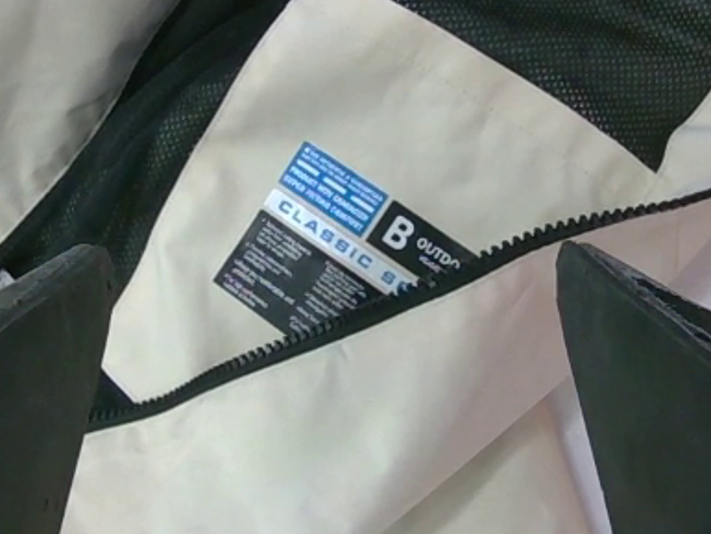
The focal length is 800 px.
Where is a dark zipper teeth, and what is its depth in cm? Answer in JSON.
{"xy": [508, 250], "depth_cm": 23.8}
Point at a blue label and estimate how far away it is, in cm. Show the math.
Position in the image: (318, 176)
Endpoints: (293, 162), (374, 216)
Apparent size = √((374 − 293)² + (216 − 162)²) = 97 px
True size ≈ 3.7 cm
Distance from the camera = focal length × true size ÷ apparent size = 800 × 3.7 ÷ 97 = 30.5 cm
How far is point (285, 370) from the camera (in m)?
0.27
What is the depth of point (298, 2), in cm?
29.7
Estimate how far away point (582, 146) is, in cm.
28.8
